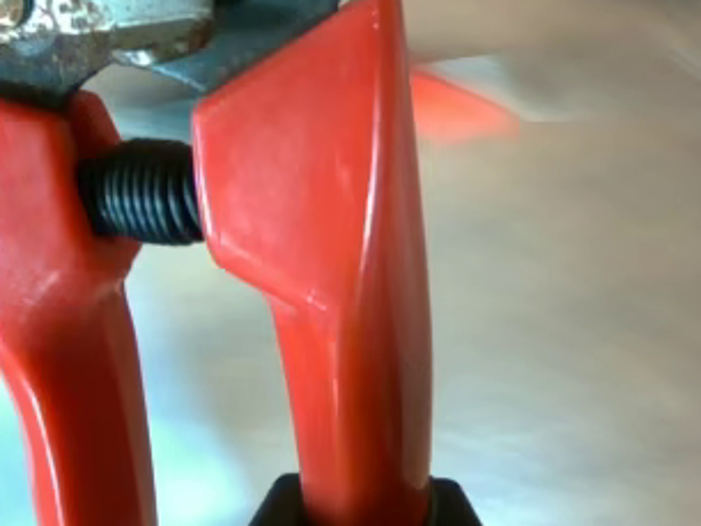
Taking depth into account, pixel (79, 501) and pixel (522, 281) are 116 millimeters apart.
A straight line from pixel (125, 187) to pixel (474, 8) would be 110 millimeters long.
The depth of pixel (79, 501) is 95 millimeters.
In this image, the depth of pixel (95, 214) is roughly 84 millimeters.
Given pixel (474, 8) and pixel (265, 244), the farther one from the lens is pixel (474, 8).
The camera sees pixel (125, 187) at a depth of 81 millimeters.
